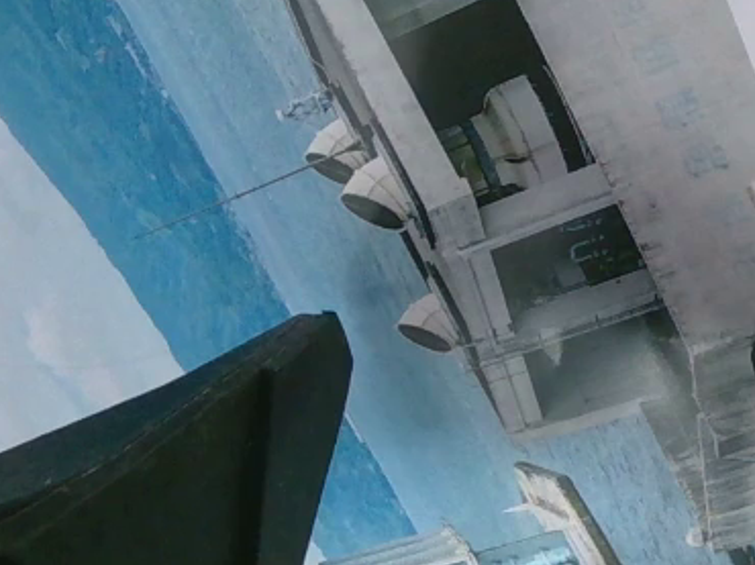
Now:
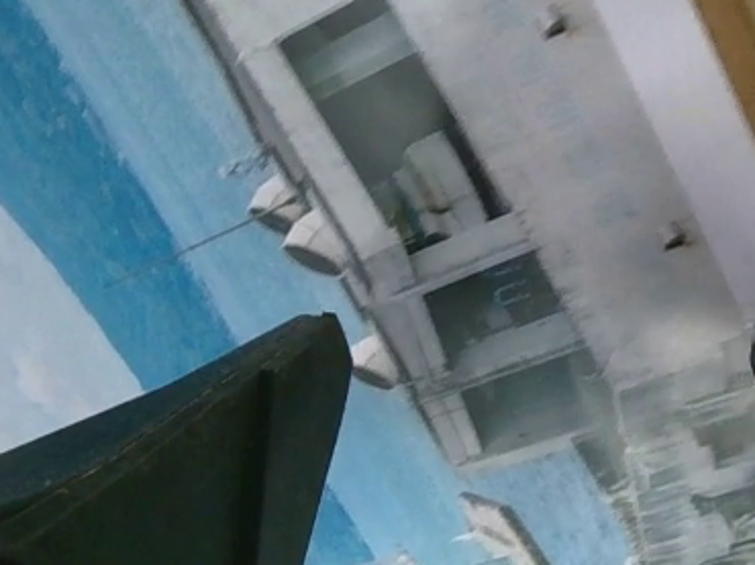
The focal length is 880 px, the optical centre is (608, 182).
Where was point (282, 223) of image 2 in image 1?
[342, 171]
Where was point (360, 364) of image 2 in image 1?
[416, 325]
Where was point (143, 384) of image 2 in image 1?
[171, 347]
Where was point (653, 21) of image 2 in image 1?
out of view
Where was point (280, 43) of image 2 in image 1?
out of view
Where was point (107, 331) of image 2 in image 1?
[134, 286]
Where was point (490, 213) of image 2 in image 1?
[573, 163]
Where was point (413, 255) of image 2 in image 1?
[484, 208]
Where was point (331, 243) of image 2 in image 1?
[395, 193]
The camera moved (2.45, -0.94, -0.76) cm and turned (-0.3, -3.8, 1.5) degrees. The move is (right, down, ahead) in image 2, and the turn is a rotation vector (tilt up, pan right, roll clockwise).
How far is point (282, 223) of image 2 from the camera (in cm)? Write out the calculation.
In image 1: (342, 171)
Lens distortion: small
Without the rotation = (342, 171) rotated by (0.3, 3.8, -1.5) degrees = (404, 173)
Shift in x = 404 - 282 = 122 px
Pixels from centre = 404 - 608 = -204 px
Depth = (focal length * move right - pixels from centre * move ahead) / shift = (880 * 2.45 - (-204) * (-0.76)) / 122 = (2156 - 155.04) / 122 = 2000.96 / 122 = 16.4 cm
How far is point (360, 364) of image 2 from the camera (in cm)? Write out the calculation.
In image 1: (416, 325)
Lens distortion: small
Without the rotation = (416, 325) rotated by (0.3, 3.8, -1.5) degrees = (480, 323)
Shift in x = 480 - 360 = 120 px
Pixels from centre = 480 - 608 = -128 px
Depth = (focal length * move right - pixels from centre * move ahead) / shift = (880 * 2.45 - (-128) * (-0.76)) / 120 = (2156 - 97.28) / 120 = 2058.72 / 120 = 17.2 cm
